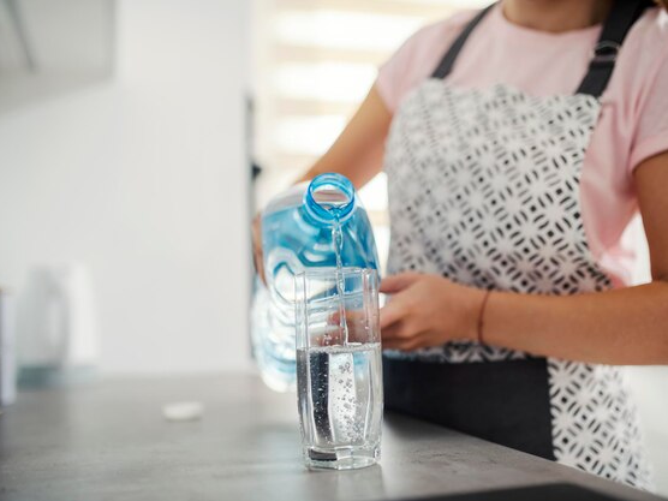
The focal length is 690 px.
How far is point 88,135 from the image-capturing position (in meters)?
1.95

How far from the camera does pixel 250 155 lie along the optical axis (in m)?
2.14

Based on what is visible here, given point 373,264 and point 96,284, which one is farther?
point 96,284

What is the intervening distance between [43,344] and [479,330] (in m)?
1.27

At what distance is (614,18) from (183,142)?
4.52 feet

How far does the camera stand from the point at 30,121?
191cm

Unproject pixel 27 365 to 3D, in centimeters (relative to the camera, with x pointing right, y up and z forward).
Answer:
(-77, -29, 171)

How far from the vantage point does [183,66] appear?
6.73ft

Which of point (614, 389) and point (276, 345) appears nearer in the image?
point (614, 389)

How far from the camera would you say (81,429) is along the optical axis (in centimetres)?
92

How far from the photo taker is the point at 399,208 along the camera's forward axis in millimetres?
1005

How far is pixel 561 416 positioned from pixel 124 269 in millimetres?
1433

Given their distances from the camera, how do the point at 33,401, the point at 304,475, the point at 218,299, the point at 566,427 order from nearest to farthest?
the point at 304,475
the point at 566,427
the point at 33,401
the point at 218,299

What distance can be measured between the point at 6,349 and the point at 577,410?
0.96m

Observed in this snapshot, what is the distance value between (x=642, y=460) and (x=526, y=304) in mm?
290

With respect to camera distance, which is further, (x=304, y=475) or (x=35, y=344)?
(x=35, y=344)

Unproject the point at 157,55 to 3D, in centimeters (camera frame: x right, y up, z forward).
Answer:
(-52, 58, 203)

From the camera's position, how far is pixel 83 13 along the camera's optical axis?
1.49 m

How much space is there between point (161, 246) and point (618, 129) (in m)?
1.43

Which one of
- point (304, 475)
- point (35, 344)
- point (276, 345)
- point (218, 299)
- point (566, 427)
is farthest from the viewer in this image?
point (218, 299)

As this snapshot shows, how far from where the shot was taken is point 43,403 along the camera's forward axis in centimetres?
128

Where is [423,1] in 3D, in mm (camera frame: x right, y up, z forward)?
(312, 868, 2397)

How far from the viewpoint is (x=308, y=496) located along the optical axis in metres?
0.51
